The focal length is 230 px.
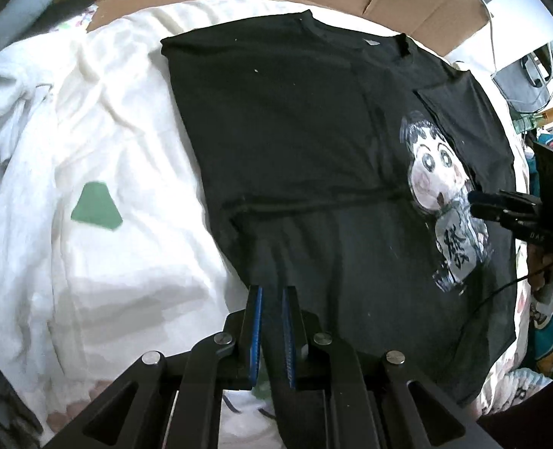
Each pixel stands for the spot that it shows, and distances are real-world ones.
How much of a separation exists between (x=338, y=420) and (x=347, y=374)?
1.8 cm

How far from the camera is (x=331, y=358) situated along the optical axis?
66 millimetres

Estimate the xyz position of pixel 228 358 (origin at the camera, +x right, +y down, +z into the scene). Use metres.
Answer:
(-0.016, 0.046, 0.070)

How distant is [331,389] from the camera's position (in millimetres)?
52

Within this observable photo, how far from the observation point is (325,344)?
7.4 cm

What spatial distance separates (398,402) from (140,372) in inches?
3.08

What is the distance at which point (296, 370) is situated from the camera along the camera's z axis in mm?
66

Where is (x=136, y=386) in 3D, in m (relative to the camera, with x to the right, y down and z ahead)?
(-0.043, 0.050, 0.050)

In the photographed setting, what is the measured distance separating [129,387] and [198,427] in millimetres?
28

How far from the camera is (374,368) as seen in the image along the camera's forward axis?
0.209ft

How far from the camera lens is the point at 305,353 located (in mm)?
72

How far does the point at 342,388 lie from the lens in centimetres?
5.2

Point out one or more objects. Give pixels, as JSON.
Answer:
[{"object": "black T-shirt", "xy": [290, 130]}]

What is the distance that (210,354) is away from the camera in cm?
6.7
